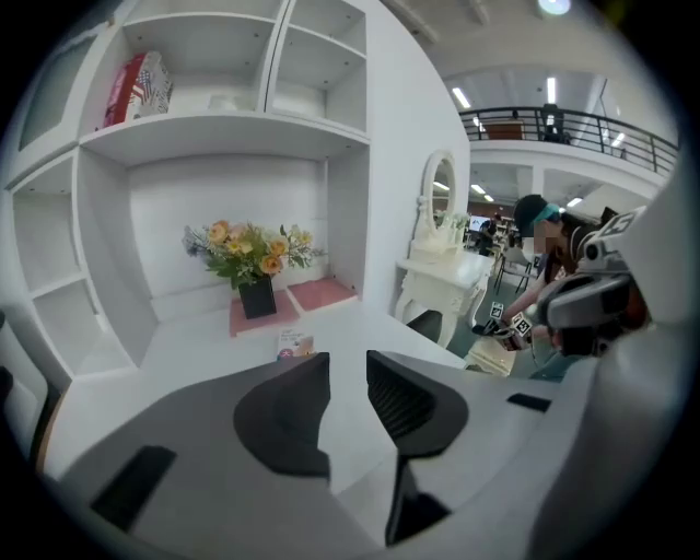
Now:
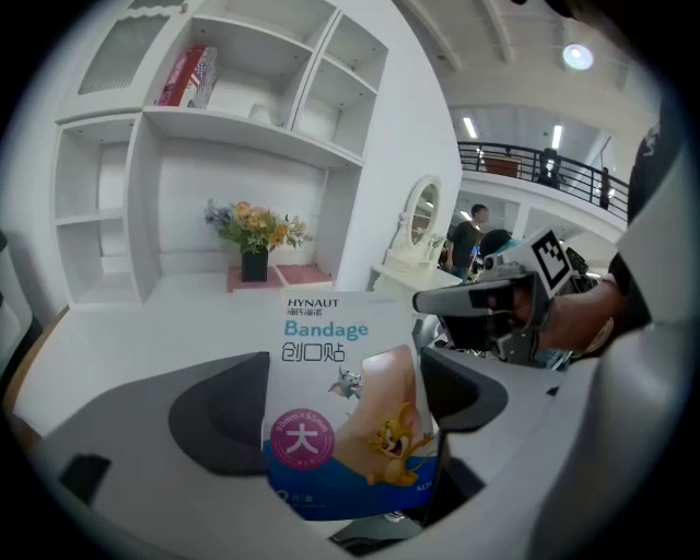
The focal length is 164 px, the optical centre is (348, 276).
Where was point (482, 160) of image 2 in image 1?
[482, 127]
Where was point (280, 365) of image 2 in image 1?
moved
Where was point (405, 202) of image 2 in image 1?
[420, 184]
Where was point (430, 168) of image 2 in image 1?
[438, 143]
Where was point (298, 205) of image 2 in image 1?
[297, 209]
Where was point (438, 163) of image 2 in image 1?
[444, 136]
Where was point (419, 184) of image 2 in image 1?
[431, 161]
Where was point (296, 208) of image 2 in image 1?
[296, 214]
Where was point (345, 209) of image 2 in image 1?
[357, 203]
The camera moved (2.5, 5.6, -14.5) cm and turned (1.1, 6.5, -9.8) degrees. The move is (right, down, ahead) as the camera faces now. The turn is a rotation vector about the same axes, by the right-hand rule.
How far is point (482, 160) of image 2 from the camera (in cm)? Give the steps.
Same point in image 1: (482, 127)
Lens distortion: too large to triangulate
Depth ~ 290.8 cm
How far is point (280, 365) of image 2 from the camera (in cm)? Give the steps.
Same point in image 1: it moved, so can't triangulate
Depth ~ 8.7 cm
